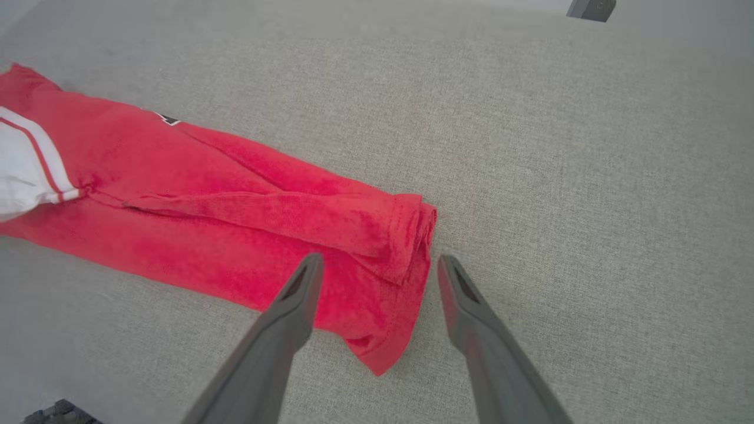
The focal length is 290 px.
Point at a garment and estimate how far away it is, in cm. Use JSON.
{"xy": [235, 206], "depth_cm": 19.6}
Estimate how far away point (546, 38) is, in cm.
27.8
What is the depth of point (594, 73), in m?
0.26
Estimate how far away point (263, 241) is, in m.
0.20
